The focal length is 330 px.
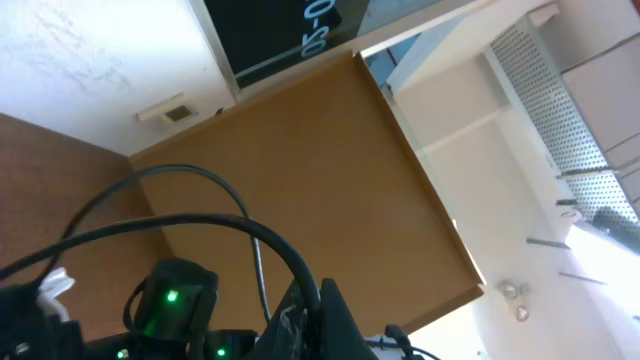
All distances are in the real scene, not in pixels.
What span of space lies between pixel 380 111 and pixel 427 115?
1.231m

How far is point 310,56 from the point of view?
1.022m

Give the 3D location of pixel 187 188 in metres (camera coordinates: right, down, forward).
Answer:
(-0.400, 0.023, 0.974)

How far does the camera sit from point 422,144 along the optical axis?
6.914 ft

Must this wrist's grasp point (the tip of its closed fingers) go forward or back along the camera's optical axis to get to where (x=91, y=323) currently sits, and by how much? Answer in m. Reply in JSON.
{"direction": "forward", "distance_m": 0.416}

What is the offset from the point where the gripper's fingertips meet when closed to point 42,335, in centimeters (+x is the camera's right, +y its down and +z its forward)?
(-19.7, 7.7, 13.4)

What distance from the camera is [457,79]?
7.014ft

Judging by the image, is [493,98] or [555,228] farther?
[555,228]

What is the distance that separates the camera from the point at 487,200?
242.3 cm

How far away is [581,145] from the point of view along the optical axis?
1.823 meters

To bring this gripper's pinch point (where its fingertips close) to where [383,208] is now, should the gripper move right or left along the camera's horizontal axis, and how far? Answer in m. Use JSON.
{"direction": "right", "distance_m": 0.191}

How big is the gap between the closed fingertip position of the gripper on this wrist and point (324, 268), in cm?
89.9

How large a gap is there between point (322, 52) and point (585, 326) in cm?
299.3

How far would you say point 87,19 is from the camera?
46.1 cm

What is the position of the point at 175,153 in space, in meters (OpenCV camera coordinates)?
(-0.440, -0.083, 0.982)

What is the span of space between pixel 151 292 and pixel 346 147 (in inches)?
30.03

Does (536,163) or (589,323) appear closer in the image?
(536,163)

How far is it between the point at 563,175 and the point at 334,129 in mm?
1832

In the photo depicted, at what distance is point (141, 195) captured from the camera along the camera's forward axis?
3.084 feet

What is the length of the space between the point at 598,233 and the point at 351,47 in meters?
2.031

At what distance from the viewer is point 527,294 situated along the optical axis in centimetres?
256.8

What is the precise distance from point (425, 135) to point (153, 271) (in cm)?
202.1

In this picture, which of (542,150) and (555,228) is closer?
(542,150)

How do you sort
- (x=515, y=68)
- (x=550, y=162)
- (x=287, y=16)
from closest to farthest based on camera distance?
1. (x=287, y=16)
2. (x=515, y=68)
3. (x=550, y=162)

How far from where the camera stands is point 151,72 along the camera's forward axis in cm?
64.7

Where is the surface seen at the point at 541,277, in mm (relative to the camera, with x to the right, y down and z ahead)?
(1761, 771, 2564)

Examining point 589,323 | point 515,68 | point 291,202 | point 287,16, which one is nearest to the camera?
point 287,16
